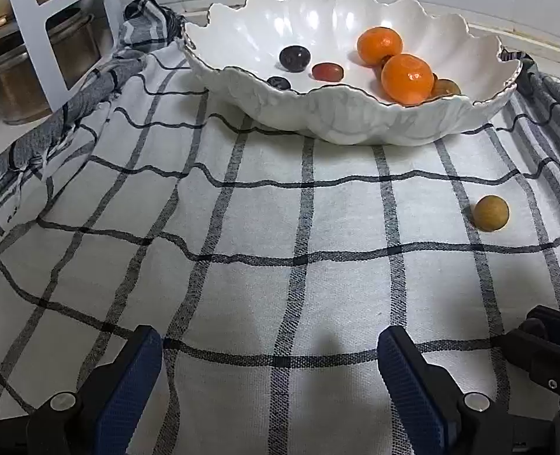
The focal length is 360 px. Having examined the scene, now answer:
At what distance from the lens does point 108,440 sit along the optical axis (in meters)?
0.064

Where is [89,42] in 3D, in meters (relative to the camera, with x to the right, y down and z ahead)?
(-0.227, -0.224, 0.346)

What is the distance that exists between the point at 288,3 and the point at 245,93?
22.4cm

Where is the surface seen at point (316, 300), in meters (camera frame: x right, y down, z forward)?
(0.018, 0.036, 0.176)

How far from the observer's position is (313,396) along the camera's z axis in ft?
0.473

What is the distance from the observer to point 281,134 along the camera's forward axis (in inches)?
10.56

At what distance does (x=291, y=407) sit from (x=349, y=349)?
38mm

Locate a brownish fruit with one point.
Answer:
(447,88)

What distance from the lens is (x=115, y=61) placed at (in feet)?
1.120

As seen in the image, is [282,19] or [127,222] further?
[282,19]

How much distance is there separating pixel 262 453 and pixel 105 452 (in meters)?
0.086

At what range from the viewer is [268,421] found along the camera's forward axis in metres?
0.137

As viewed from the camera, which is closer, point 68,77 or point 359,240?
point 359,240

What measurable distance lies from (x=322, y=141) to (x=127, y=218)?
0.488 feet

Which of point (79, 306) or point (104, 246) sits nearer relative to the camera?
point (79, 306)

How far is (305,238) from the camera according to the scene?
202 millimetres

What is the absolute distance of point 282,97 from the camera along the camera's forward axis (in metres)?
0.197

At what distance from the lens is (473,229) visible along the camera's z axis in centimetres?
20.1

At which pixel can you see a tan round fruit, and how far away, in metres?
(491, 211), 0.192 metres

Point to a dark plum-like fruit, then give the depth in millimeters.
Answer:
(294, 56), 311 millimeters

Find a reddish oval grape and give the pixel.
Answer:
(327,70)

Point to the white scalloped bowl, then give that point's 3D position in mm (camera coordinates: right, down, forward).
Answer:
(348, 120), at (39, -61, 196)
